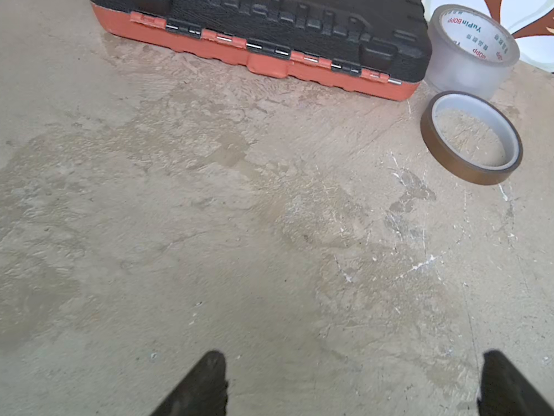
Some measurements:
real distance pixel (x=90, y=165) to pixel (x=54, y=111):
5.1 cm.
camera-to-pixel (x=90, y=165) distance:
25.7 cm.
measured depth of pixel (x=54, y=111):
27.5 cm.
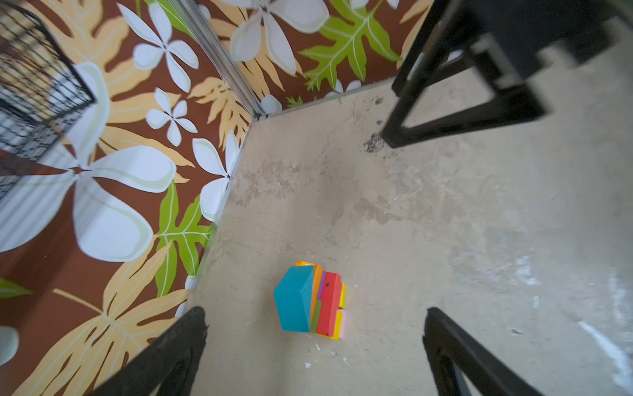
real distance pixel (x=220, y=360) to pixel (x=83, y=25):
49.3 cm.
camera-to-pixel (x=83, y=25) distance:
32.0 cm.
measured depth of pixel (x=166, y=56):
43.4 cm.
